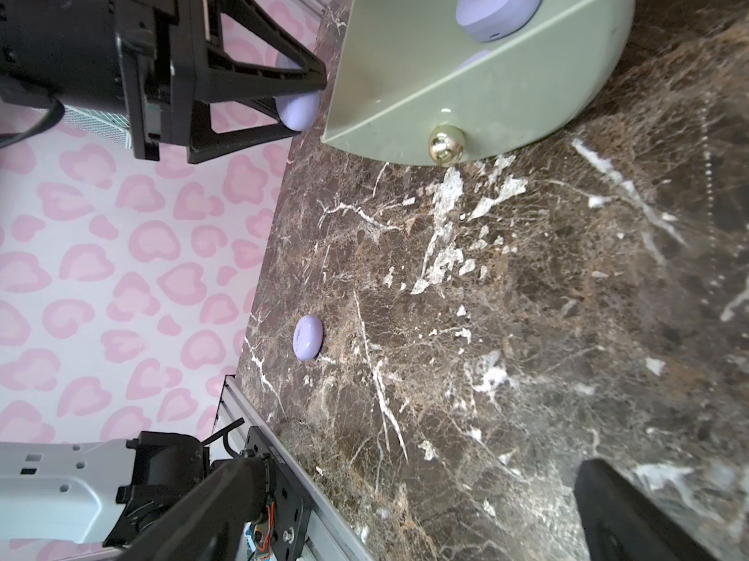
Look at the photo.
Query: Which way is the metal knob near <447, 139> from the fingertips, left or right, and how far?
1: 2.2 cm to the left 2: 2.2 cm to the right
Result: 2
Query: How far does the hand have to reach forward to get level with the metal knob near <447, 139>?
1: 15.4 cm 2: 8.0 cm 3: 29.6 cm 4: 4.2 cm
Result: 1
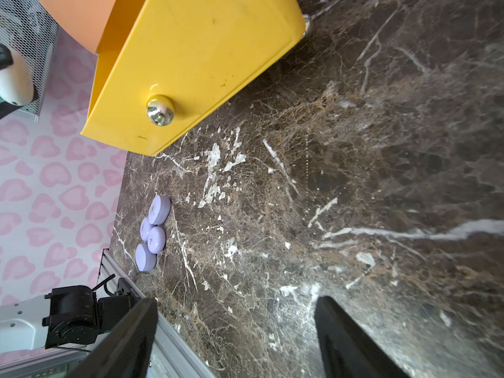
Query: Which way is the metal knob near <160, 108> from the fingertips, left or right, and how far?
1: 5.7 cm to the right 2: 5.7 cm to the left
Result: 2
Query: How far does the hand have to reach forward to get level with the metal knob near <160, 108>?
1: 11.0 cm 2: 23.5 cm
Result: 1
